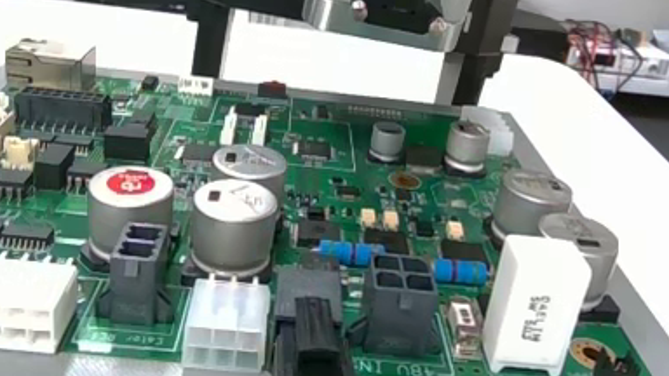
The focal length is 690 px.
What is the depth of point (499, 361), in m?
0.132
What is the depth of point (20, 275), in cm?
12.9
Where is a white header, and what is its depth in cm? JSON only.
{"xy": [230, 326], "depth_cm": 12.3}
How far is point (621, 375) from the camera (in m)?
0.131
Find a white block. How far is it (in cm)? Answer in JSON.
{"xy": [530, 300], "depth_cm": 12.8}
